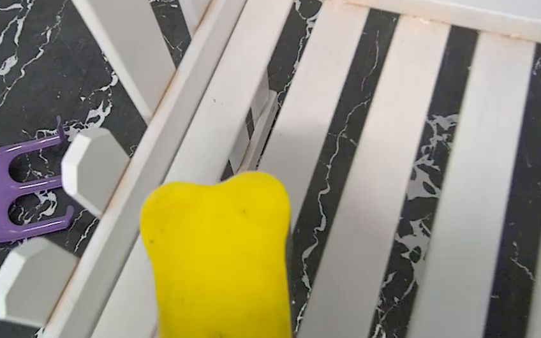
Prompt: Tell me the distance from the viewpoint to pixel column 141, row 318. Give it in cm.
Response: Pixel column 141, row 318 sits about 13.4 cm away.

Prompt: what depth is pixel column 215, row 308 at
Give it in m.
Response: I'd say 0.086 m.

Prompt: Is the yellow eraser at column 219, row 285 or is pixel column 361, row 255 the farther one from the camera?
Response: Pixel column 361, row 255 is further.

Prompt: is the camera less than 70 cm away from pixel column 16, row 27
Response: yep

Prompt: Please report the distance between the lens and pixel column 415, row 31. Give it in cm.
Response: Its depth is about 17.7 cm.

